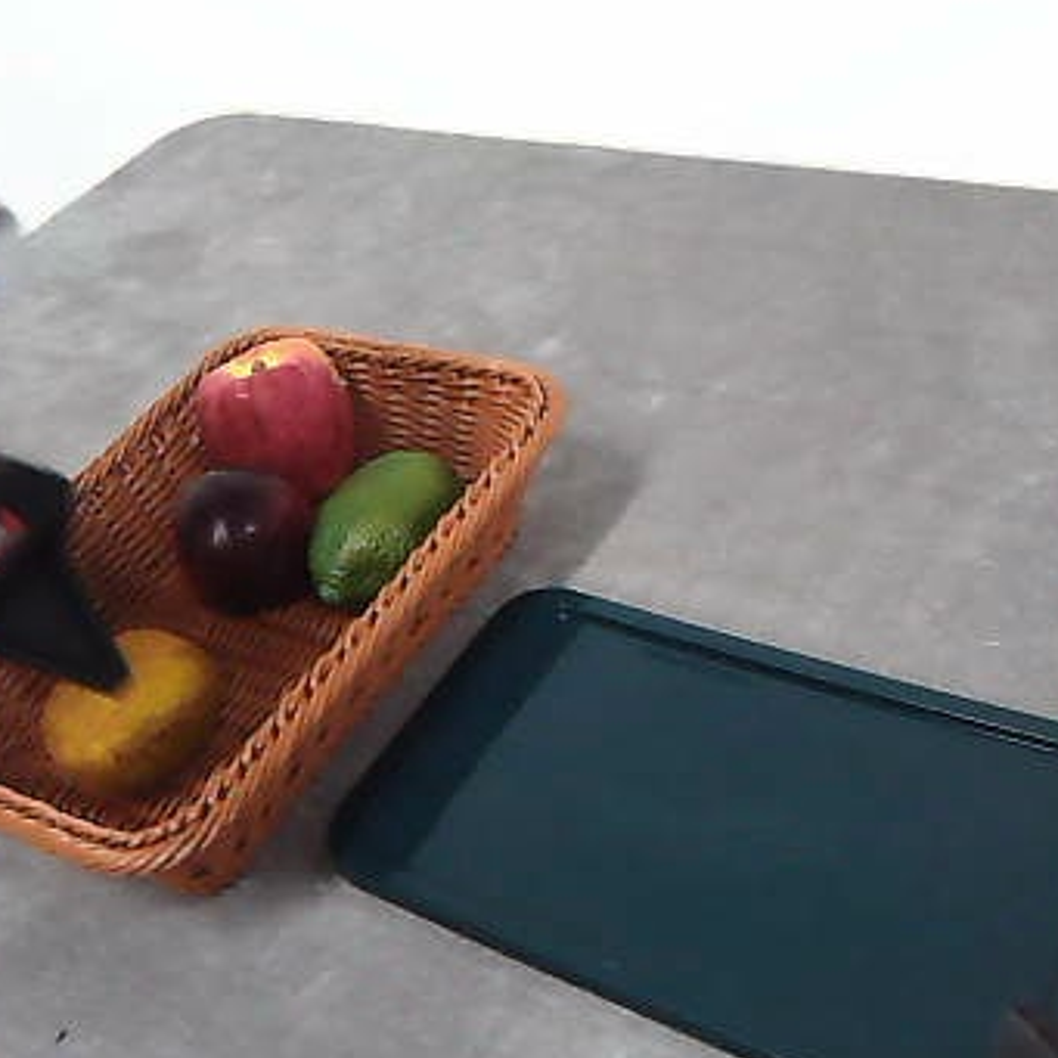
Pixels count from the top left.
- If you swept your gaze across the photo from one side edge to the other, which edge, left or right, should you start from to reach the tray at (814, 864) as late as possible?
Options: left | right
- left
- Suppose the robot's fingers can barely span the purple fruit at (243, 522). Would they span the tray at (814, 864)?
Options: yes | no
- no
- Which image direction, left or right, takes a centred tool toward the purple fruit at (243, 522)?
Options: right | left
- left
- If the camera can't move and both are equally far away, which of the purple fruit at (243, 522) or the tray at (814, 864) would need a more wide-angle setting to fill the picture?
Options: the tray | the purple fruit
- the tray
